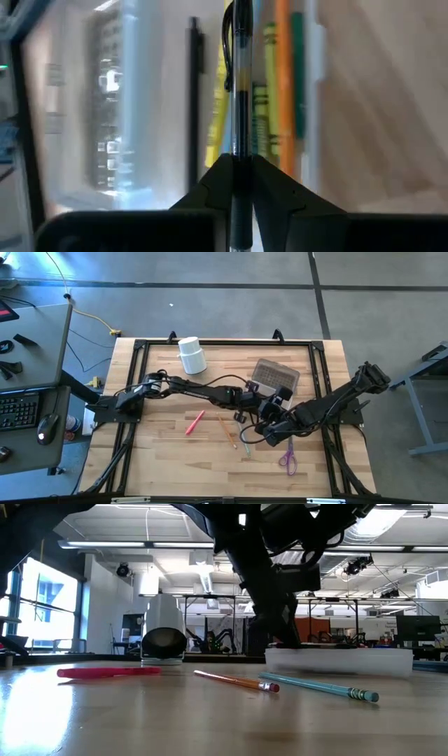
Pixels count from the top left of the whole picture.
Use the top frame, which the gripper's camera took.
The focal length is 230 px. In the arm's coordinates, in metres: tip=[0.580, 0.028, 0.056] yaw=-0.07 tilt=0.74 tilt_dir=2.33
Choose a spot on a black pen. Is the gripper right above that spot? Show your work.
Black pen: pixel (194, 105)
Where the gripper would land: (272, 165)
Error right in the picture ≈ -0.057 m
Error up in the picture ≈ 0.043 m
Picture right, in the arm's axes = (cos(yaw), sin(yaw)) = (cos(-0.07), sin(-0.07)) = (0.998, -0.070)
Picture up, in the arm's axes = (-sin(yaw), cos(yaw)) = (0.070, 0.998)
Move = error right × picture right + error up × picture up = -0.057 × (0.998, -0.070) + 0.043 × (0.070, 0.998) = (-0.054, 0.047) m
Target = tip + move = (0.580, 0.028) + (-0.054, 0.047) = (0.526, 0.075) m
Length of the move = √((-0.054)² + 0.047²) = 0.072 m
Lined up (within 0.02 m)? 0.072 ≥ 0.02, so no
